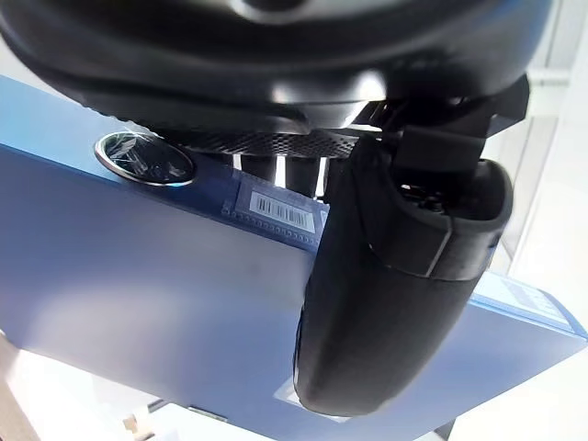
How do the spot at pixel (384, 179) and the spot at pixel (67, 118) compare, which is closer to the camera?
The spot at pixel (384, 179)
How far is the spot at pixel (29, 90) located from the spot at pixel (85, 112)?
2.5 cm
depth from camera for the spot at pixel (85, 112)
9.9 cm
